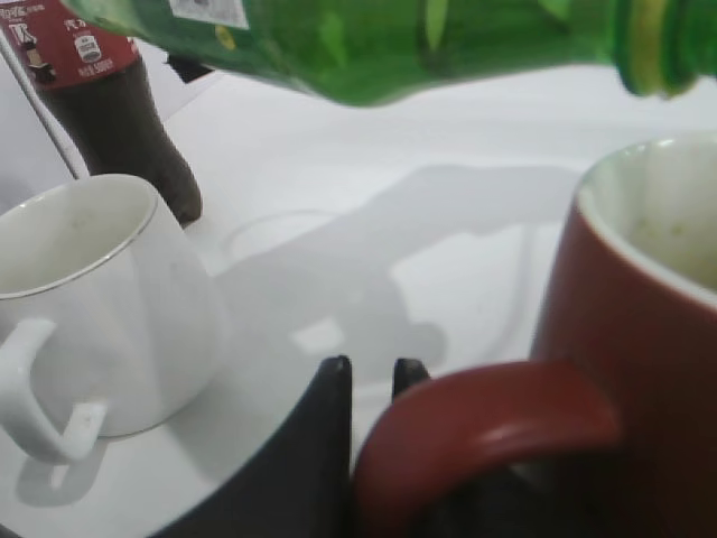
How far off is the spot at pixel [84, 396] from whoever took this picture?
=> about 225 mm
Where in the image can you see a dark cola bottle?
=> [106, 112]
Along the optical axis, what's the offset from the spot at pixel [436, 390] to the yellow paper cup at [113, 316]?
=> I can't tell, because I don't see any yellow paper cup.
